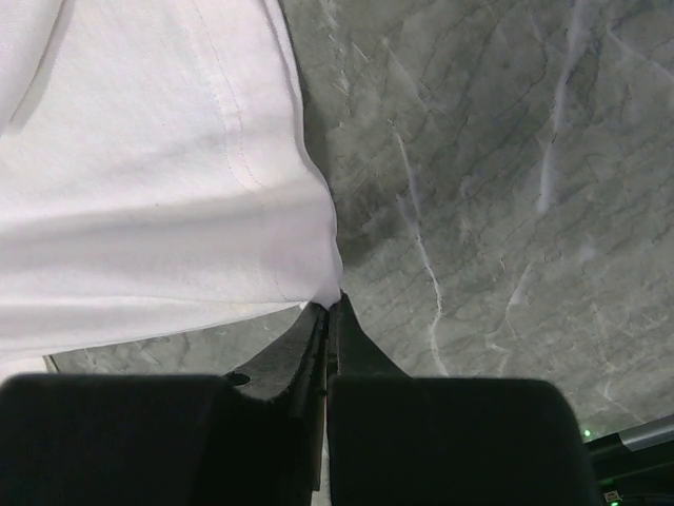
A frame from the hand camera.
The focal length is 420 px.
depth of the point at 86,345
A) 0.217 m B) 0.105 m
A
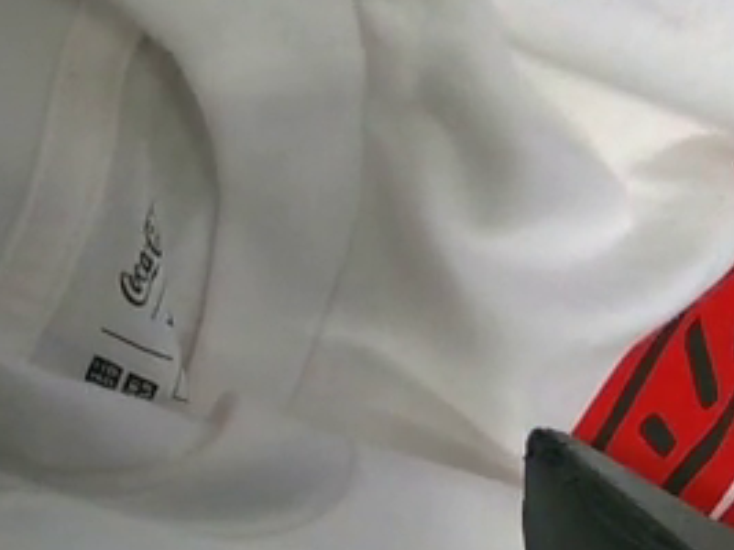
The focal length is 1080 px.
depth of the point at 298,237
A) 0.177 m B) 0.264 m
A
